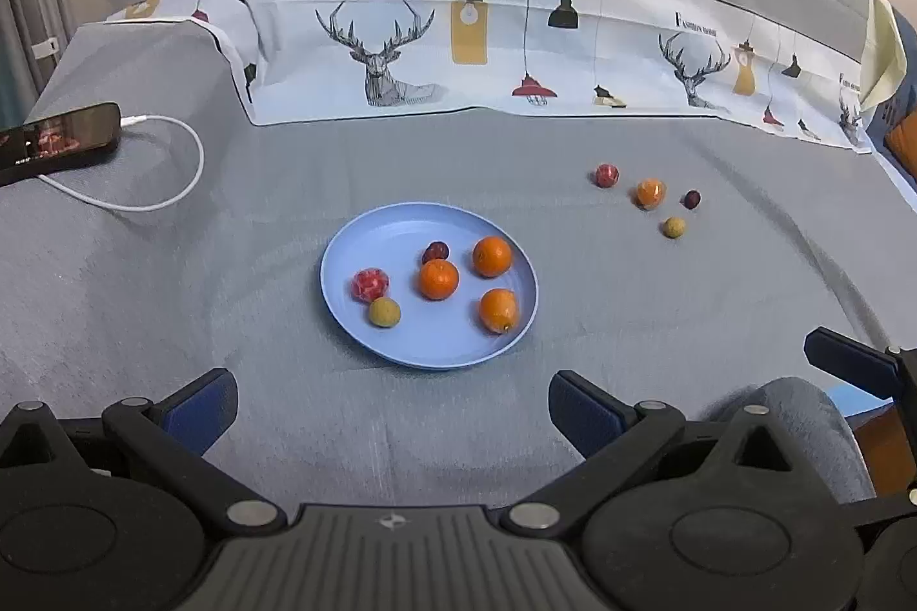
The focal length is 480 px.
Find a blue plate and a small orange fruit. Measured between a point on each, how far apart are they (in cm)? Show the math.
Blue plate: pixel (437, 335), depth ≈ 41.0 cm
Small orange fruit: pixel (437, 279), depth ≈ 42.5 cm
Offset across the image ≈ 4.7 cm
Depth offset = 42.5 - 41.0 = 1.5 cm
Total distance = √(offset across the image² + depth offset²) = √(4.7² + 1.5²) = 4.9 cm
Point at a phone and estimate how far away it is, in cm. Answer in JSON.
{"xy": [82, 137], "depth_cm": 30.7}
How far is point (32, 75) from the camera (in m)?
0.68
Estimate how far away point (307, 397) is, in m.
0.36
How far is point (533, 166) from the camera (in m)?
0.60
